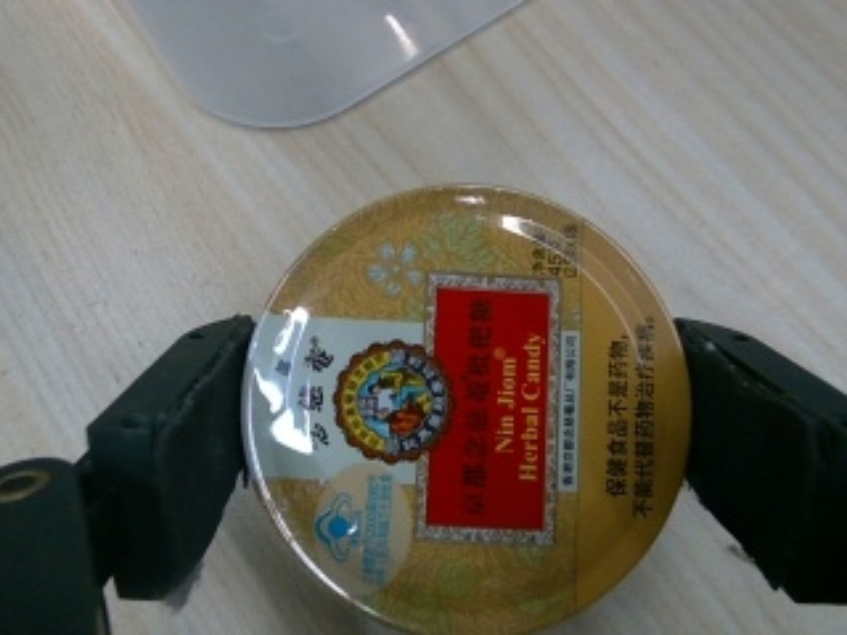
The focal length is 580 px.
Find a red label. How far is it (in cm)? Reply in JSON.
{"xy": [485, 482], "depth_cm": 7.7}
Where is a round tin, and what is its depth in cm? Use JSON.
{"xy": [467, 398], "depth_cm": 7.8}
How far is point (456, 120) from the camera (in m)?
0.13
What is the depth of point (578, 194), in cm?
12.8
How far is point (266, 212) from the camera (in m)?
0.12
